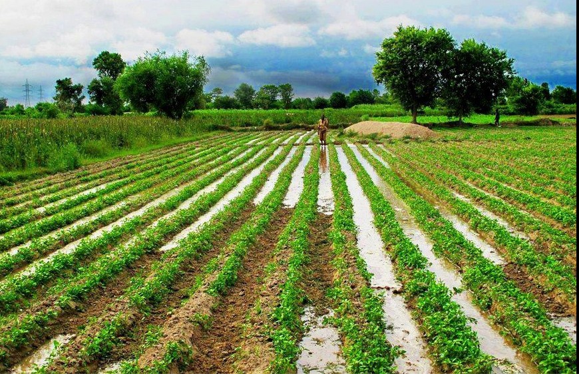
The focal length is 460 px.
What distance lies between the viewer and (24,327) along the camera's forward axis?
22.1 ft

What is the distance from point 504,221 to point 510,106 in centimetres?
6168

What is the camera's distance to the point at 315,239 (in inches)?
444

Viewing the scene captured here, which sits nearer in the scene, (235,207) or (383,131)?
(235,207)

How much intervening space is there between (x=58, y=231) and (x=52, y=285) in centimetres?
401

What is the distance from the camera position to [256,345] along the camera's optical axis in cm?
627

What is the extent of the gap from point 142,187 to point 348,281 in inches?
476

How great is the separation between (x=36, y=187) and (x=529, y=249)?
1753 cm

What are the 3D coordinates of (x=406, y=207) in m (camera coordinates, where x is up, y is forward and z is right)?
(-0.66, 14.48, 3.66)

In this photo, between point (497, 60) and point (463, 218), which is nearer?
point (463, 218)

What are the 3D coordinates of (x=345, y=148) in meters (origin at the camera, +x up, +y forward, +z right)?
(2.74, 32.56, 3.91)

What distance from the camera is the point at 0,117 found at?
50656 millimetres

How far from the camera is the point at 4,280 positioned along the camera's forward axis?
8.77 m

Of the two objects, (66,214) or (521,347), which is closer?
(521,347)

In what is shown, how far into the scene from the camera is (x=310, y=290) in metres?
8.27

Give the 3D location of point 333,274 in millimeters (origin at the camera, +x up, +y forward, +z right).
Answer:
(-1687, 8922, 853)

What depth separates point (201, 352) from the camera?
6.36 m

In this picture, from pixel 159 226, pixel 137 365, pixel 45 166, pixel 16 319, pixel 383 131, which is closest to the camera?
pixel 137 365

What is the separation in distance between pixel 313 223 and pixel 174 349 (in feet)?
23.1

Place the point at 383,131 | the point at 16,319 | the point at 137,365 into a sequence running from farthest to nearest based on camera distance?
the point at 383,131 > the point at 16,319 > the point at 137,365

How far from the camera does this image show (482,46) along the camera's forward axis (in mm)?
52406

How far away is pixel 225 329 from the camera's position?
7.00m

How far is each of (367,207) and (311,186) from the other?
3418 millimetres
